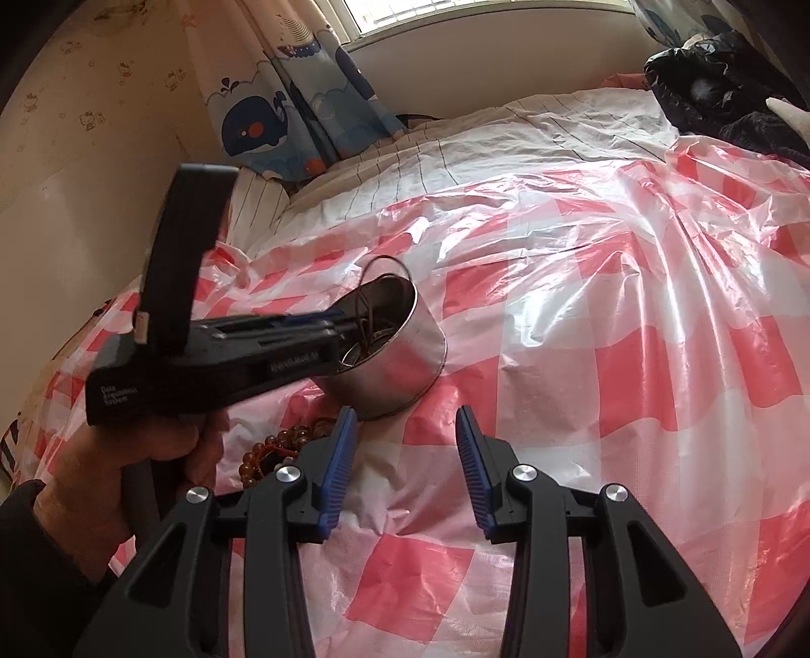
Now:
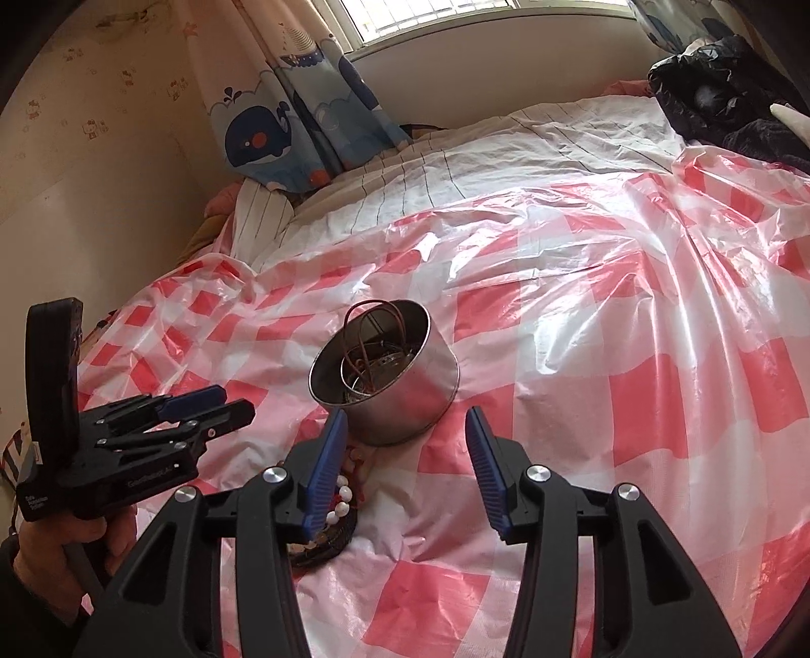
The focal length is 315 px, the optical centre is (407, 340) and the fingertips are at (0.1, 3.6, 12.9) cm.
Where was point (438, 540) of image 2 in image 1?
[422, 513]
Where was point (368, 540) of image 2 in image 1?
[353, 514]
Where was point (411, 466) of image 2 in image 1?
[397, 438]
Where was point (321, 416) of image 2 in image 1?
[311, 392]
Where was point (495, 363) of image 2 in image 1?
[481, 336]
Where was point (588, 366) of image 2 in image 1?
[574, 339]
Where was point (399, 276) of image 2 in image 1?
[390, 258]
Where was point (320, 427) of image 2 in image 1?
[310, 404]
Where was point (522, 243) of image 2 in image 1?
[512, 225]
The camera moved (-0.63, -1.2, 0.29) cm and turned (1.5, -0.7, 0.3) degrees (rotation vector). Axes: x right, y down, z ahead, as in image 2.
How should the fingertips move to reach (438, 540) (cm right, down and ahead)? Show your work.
Match in image 1: (422, 513)
Lens distortion: too large to triangulate
Depth ≈ 14.1 cm
Right of the camera ≈ 1.7 cm
Down from the camera ≈ 10.6 cm
From the fingertips = (right, down, depth) - fingertips = (1.7, 10.6, 14.1) - (0.1, 3.6, 12.9) = (1.6, 7.0, 1.2) cm
If I closed now, would that point be between the fingertips? no
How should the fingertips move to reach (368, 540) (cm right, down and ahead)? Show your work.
Match in image 1: (353, 514)
Lens distortion: too large to triangulate
Depth ≈ 15.4 cm
Right of the camera ≈ -2.3 cm
Down from the camera ≈ 11.6 cm
From the fingertips = (right, down, depth) - fingertips = (-2.3, 11.6, 15.4) - (0.1, 3.6, 12.9) = (-2.4, 8.0, 2.5) cm
If I closed now, would that point be between the fingertips? no
